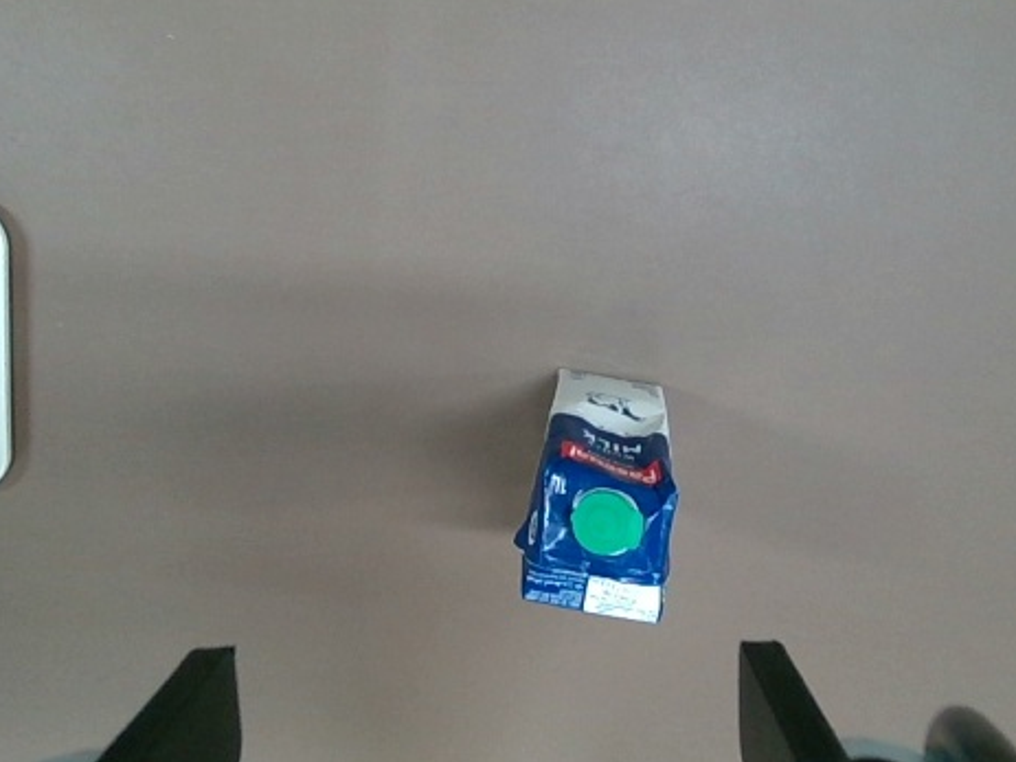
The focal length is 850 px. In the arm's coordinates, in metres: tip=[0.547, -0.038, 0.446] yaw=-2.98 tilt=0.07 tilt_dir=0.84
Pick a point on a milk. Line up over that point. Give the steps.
Milk: at (600, 521)
Spot straight below the gripper: (559, 330)
Offset right in the picture ≈ 0.026 m
Offset up in the picture ≈ -0.065 m
Picture right, in the arm's axes = (cos(yaw), sin(yaw)) = (cos(-2.98), sin(-2.98)) = (-0.987, -0.161)
Picture up, in the arm's axes = (-sin(yaw), cos(yaw)) = (0.161, -0.987)
Move = offset right · picture right + offset up · picture up = 0.026 · (-0.987, -0.161) + (-0.065) · (0.161, -0.987) = (-0.036, 0.060) m
Goal = tip + move = (0.547, -0.038) + (-0.036, 0.060) = (0.511, 0.022) m
Distance to move = √((-0.036)² + 0.060²) = 0.070 m
Lined up already (within 0.02 m)? 0.070 ≥ 0.02, so no
